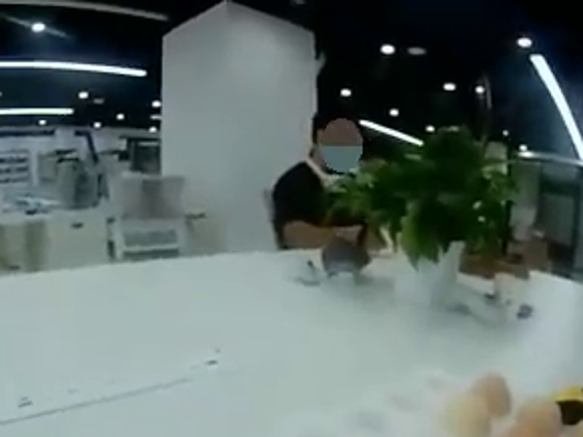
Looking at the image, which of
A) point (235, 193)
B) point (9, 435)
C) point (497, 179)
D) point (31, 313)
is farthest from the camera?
point (235, 193)

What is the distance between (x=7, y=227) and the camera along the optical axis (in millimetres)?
2335

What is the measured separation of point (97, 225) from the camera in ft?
8.030

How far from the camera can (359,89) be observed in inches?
195.95

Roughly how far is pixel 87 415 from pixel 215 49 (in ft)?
11.462

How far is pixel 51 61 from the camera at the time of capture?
401.8cm

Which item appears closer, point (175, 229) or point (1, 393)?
point (1, 393)

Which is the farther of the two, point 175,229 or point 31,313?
point 175,229

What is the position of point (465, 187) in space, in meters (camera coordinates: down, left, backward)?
(-0.068, -0.310, -0.711)

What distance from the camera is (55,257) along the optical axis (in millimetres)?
2269

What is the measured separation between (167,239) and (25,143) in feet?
10.977

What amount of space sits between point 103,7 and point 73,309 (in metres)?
3.711

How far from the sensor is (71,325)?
493mm

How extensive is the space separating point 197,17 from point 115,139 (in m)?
2.488

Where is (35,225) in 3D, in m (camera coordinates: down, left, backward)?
(-0.017, 1.589, -2.331)

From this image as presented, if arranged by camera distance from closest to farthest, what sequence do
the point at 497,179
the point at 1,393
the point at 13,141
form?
the point at 1,393
the point at 497,179
the point at 13,141

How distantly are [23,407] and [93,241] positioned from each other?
7.747ft

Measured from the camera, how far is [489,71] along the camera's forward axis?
14.010 feet

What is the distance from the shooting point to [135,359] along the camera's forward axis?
41.1cm

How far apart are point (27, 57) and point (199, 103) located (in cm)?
221.1

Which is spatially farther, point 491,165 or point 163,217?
point 163,217

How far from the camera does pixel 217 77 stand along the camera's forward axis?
337.8cm

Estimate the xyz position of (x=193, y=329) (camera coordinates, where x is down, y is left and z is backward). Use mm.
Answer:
(144, 127, -528)
